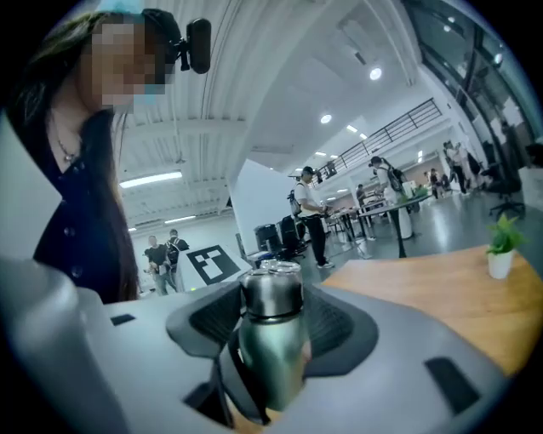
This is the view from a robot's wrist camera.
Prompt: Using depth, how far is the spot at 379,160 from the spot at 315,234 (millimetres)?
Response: approximately 1635 mm

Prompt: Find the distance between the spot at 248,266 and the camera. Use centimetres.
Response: approximately 15.0 cm

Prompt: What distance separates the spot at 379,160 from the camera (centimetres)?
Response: approximately 163.1 cm

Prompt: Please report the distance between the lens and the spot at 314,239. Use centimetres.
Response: approximately 201.7 cm

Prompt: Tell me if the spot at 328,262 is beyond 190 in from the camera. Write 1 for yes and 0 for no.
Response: 0

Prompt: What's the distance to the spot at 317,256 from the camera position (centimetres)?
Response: approximately 211.5 cm

